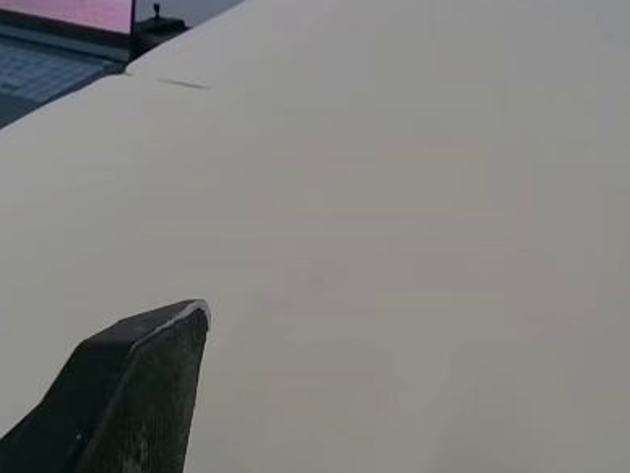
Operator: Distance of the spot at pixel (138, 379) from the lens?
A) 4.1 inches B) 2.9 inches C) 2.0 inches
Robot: B
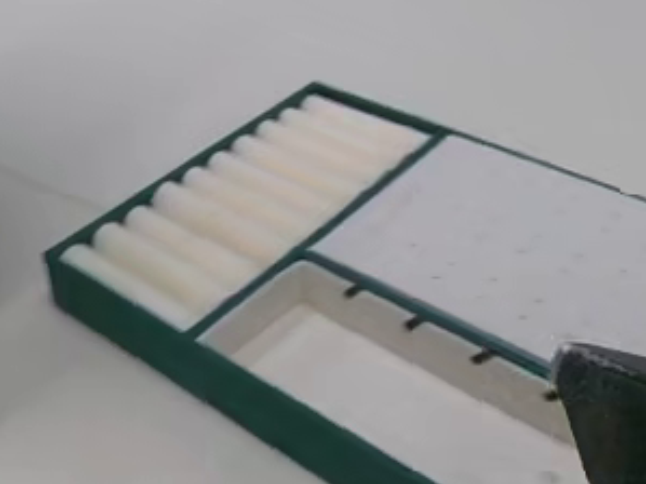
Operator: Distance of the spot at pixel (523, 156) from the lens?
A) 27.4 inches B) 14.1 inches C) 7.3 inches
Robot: B
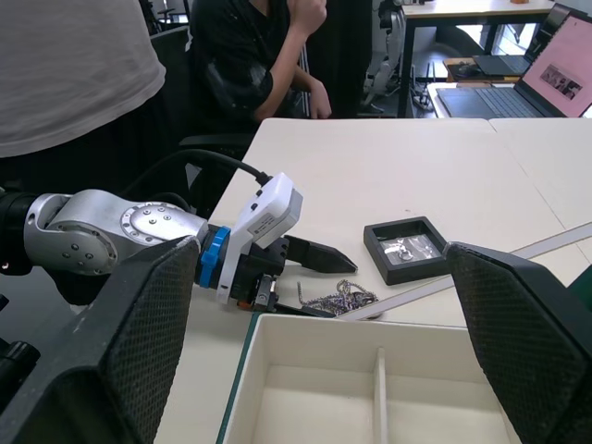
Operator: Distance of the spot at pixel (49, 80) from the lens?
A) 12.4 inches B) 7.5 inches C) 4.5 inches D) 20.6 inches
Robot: D
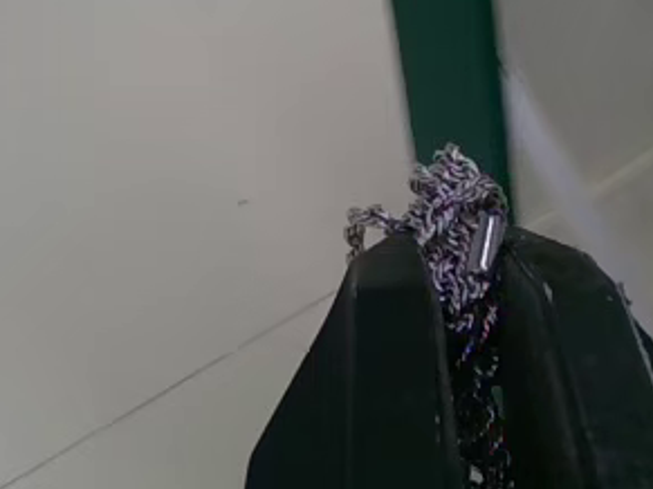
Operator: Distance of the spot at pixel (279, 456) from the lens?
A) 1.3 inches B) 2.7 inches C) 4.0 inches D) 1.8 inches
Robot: B
